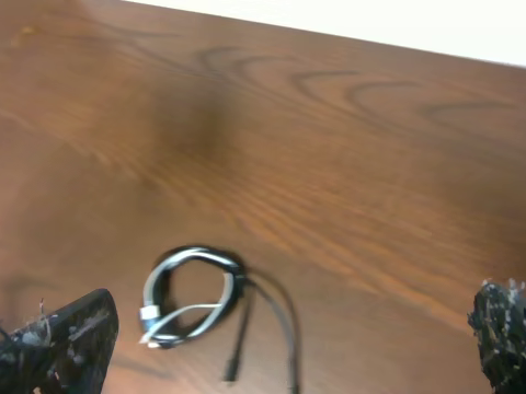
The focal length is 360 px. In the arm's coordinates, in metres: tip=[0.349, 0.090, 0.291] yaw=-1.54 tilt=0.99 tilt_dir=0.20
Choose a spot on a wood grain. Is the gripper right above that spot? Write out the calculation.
Wood grain: pixel (402, 173)
Going straight down, the gripper lands at: (365, 383)
Offset right in the image ≈ 0.069 m
Offset up in the image ≈ 0.224 m
Image right, in the arm's axes = (cos(yaw), sin(yaw)) = (cos(-1.54), sin(-1.54)) = (0.031, -1.000)
Image up, in the arm's axes = (-sin(yaw), cos(yaw)) = (1.000, 0.031)
Move = offset right × image right + offset up × image up = 0.069 × (0.031, -1.000) + 0.224 × (1.000, 0.031) = (0.226, -0.062) m
Target = tip + move = (0.349, 0.090) + (0.226, -0.062) = (0.575, 0.028) m
Length of the move = √(0.226² + (-0.062)²) = 0.234 m
Lined up (within 0.02 m)? 0.234 ≥ 0.02, so no
